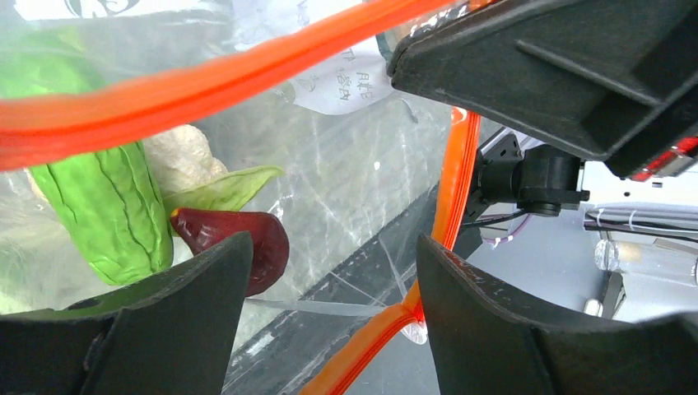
Question: If I'm looking through this camera, how far away is the spot at pixel 490,58? I need it in millimeters. A rough figure will do.
Answer: 104

Question: Estimate depth: the spot at pixel 270,364. I need it in millimeters. A rough figure will do.
Answer: 376

Question: Depth estimate for the spot at pixel 369,220, please. I need it in millimeters. A rough figure will do.
Answer: 440

